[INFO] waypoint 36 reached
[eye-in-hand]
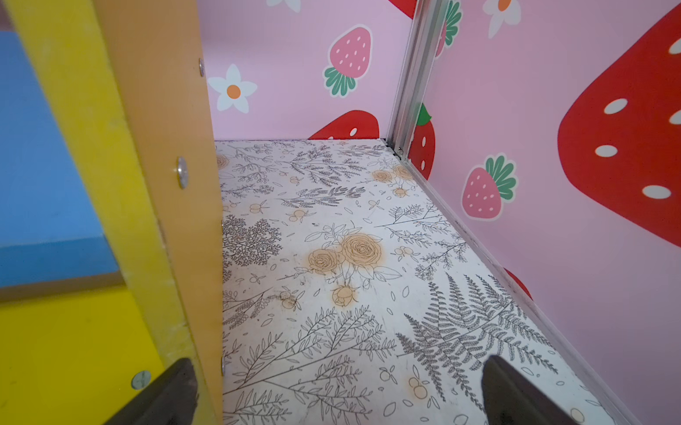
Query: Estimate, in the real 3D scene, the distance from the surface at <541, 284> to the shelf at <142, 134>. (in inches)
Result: approx. 13.8 inches
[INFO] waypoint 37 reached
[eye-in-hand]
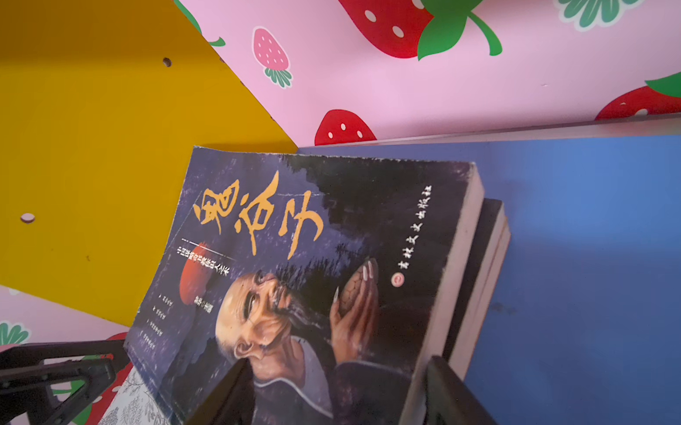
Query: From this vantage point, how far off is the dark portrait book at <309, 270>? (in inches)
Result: approx. 4.8 inches
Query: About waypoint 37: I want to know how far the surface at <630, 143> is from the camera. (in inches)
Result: approx. 5.3 inches
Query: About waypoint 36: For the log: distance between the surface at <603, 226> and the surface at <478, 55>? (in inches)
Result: approx. 9.2 inches
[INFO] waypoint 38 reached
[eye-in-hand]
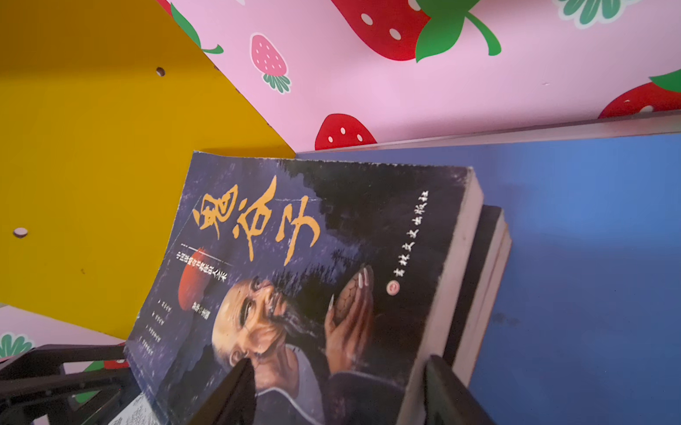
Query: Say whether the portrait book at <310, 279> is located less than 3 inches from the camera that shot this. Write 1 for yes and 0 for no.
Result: 0
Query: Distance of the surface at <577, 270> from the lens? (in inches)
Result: approx. 4.7 inches
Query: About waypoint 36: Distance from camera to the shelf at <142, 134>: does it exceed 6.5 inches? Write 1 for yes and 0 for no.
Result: 0
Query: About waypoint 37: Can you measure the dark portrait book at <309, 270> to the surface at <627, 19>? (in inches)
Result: approx. 12.9 inches
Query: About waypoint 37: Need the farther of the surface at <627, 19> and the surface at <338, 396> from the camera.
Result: the surface at <627, 19>
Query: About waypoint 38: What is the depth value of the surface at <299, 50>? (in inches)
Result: approx. 16.3 inches
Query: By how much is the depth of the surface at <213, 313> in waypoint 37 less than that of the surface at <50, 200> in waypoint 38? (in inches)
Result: 1.0 inches
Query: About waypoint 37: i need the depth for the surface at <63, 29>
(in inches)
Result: approx. 6.9 inches
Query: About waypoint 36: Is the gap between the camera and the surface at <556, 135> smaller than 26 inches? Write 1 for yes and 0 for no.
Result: 1
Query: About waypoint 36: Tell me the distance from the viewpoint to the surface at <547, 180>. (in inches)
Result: approx. 11.4 inches
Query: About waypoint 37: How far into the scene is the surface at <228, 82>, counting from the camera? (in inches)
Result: approx. 9.8 inches
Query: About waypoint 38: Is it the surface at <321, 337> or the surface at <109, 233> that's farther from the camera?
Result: the surface at <109, 233>
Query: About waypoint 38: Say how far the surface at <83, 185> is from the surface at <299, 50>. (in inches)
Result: approx. 12.6 inches
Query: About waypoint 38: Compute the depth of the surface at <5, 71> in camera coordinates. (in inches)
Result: approx. 6.3 inches
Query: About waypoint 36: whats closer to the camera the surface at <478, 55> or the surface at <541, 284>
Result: the surface at <541, 284>
